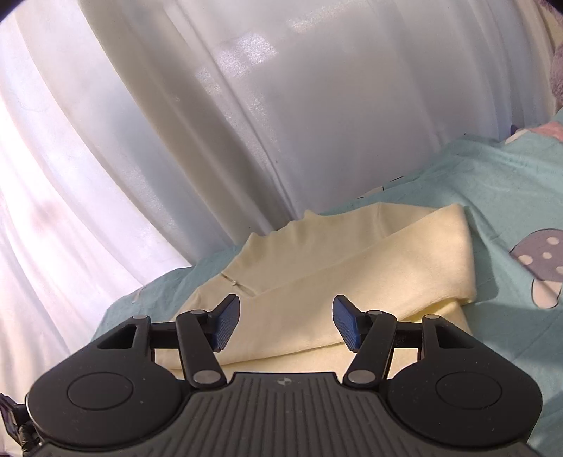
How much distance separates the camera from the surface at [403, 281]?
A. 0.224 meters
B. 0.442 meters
A
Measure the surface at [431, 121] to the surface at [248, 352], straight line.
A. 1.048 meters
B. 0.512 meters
B
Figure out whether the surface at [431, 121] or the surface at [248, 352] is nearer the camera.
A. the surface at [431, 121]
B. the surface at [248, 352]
B
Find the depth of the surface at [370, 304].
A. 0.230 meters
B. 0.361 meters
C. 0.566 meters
A
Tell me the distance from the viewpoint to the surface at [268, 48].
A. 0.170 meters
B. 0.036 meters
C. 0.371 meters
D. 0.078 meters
C
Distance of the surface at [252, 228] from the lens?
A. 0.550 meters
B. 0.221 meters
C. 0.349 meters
A
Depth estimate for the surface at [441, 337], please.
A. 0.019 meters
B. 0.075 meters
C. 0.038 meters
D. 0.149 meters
B
